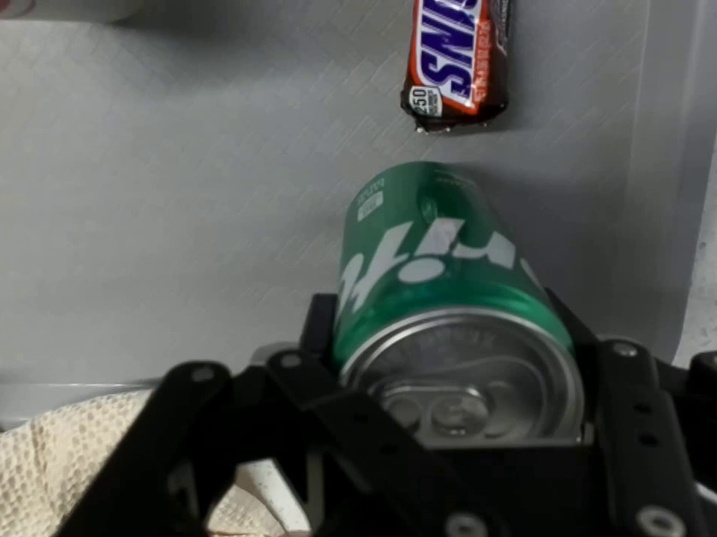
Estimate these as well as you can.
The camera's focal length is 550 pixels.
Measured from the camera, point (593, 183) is 21.1 cm away.
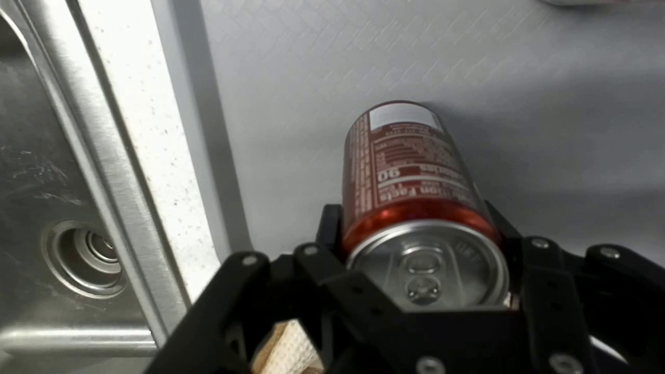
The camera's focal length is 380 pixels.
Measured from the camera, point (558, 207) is 22.8 cm away.
